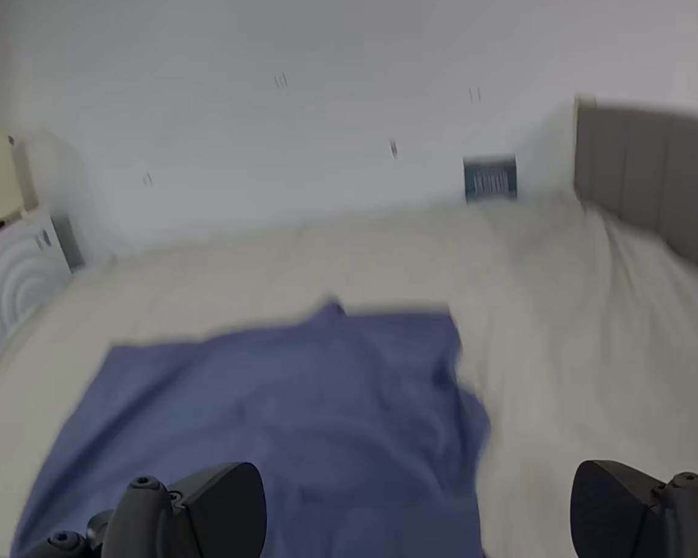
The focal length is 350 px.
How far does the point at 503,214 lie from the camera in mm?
856

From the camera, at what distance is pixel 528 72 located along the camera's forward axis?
87.7cm

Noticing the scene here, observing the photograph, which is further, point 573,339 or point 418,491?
point 573,339

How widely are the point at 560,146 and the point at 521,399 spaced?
1.000 metres

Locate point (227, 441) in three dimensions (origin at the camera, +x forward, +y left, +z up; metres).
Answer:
(0.371, 0.152, -0.186)

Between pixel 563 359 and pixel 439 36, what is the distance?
39.74 inches

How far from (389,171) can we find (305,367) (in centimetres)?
83.7

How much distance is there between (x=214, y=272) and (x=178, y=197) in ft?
2.023

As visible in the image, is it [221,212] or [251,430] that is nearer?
[251,430]

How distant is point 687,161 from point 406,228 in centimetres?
65.7

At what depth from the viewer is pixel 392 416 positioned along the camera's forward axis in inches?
13.61

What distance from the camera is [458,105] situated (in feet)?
3.201

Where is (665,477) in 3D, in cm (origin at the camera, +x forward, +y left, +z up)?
(18.7, -28.3, -18.4)

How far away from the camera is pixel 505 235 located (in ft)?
2.318

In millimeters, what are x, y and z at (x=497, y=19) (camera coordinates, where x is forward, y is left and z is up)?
(820, -408, 830)

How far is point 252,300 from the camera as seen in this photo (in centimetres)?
66.5

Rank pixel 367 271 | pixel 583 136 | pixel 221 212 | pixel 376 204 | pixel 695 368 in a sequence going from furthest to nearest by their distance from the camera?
pixel 221 212 → pixel 376 204 → pixel 583 136 → pixel 367 271 → pixel 695 368

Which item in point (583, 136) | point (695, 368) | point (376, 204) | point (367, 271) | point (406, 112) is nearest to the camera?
point (695, 368)

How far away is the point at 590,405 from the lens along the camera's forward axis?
289 millimetres

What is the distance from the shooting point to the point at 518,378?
354 millimetres

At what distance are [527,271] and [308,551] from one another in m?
0.528

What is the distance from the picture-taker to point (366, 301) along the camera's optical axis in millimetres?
574
